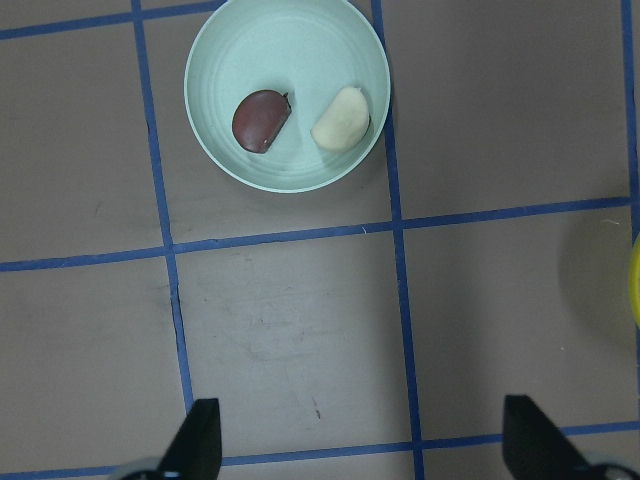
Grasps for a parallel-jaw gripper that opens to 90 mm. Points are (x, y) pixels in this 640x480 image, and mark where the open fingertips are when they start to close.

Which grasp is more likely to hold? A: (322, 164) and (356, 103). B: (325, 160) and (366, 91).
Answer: B

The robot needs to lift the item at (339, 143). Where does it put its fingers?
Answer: [[327, 95], [351, 157]]

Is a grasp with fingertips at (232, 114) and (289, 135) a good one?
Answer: Yes

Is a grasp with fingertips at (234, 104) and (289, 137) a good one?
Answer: Yes

